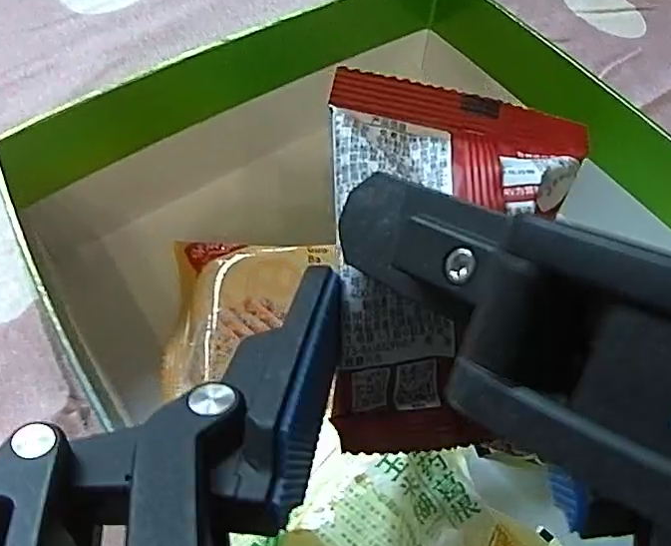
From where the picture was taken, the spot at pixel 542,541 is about 175 millimetres away.
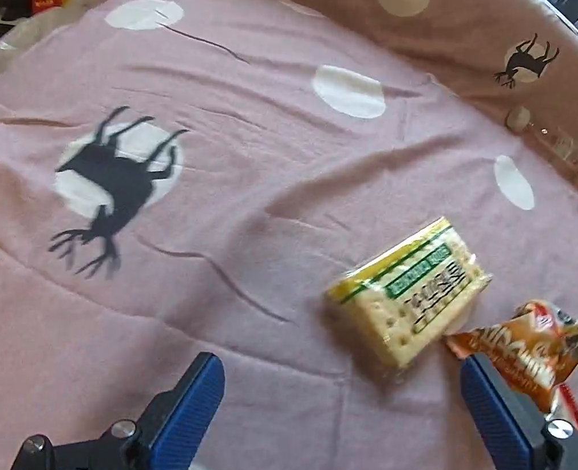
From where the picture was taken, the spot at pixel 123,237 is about 155 millimetres away.
